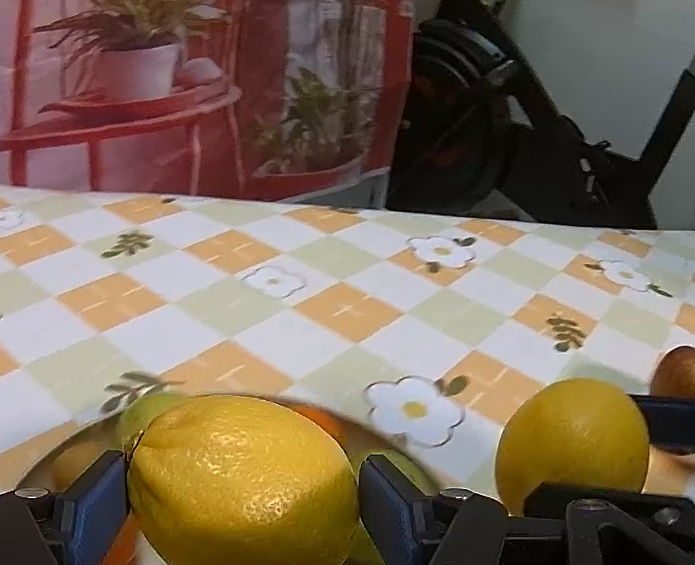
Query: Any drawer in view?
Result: no
Query: The point at [198, 263] is how far from the camera?
Result: ~44.5 cm
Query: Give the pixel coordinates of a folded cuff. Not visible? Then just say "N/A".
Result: N/A
Query: Distance of the plate at [57, 463] relative to the point at [462, 308]? Not visible? Then just say "N/A".
Result: ~29.9 cm
